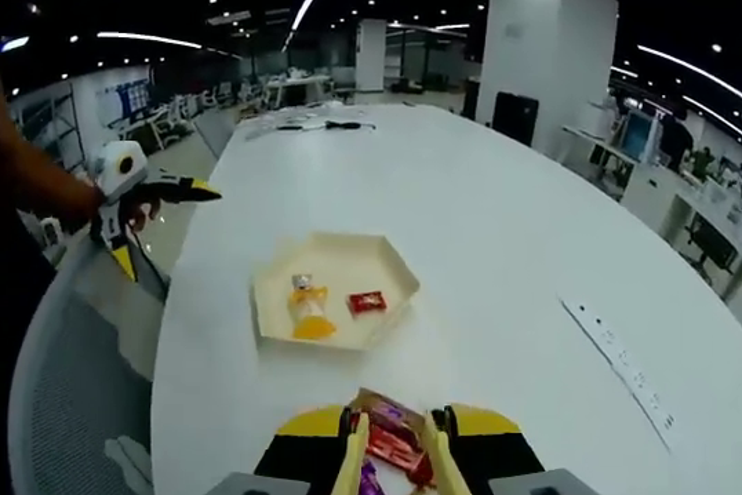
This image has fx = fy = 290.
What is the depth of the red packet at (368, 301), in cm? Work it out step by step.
Real span ~ 4.6 cm
Opposite edges: (348, 306), (384, 298)
Span in the image = sqrt((384 - 348)**2 + (306 - 298)**2) = 37 px
Depth = focal length * real span / span in the image = 290 * 4.6 / 37 = 36.1 cm
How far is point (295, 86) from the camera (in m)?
4.365
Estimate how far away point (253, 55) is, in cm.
433.3
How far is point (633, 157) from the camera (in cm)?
154.5
